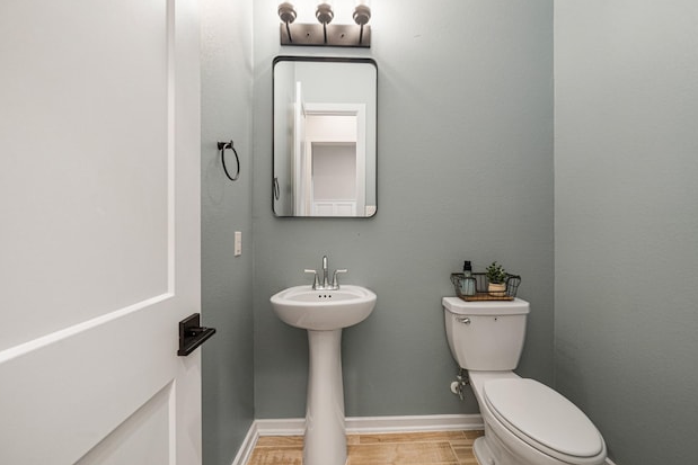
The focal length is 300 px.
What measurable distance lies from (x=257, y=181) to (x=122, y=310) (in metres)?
1.23

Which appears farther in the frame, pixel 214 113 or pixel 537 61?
pixel 537 61

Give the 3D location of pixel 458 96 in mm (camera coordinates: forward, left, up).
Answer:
(1628, -609, 759)

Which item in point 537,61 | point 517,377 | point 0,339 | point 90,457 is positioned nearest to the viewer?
point 0,339

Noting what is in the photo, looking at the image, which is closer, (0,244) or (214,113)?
(0,244)

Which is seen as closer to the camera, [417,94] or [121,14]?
[121,14]

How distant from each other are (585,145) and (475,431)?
160cm

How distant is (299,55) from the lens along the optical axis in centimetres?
159

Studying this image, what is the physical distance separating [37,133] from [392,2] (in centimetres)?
179

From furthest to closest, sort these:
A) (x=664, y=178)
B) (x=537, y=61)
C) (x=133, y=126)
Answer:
1. (x=537, y=61)
2. (x=664, y=178)
3. (x=133, y=126)

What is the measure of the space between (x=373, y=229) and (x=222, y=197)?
30.9 inches

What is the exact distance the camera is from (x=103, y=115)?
42 centimetres

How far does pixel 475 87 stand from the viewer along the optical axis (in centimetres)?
163

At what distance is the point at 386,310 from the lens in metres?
1.62

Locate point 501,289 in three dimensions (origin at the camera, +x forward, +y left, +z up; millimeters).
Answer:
(1511, -781, -294)

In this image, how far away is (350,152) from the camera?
161 centimetres

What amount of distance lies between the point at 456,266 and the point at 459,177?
0.50m

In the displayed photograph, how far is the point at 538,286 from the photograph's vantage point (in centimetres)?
165

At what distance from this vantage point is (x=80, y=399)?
0.37 meters

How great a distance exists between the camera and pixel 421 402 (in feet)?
5.33

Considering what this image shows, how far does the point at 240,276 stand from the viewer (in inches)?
55.0

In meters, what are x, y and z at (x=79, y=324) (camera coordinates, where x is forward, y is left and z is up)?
(0.38, 0.35, -0.12)

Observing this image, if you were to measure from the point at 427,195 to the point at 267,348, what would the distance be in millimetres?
1211
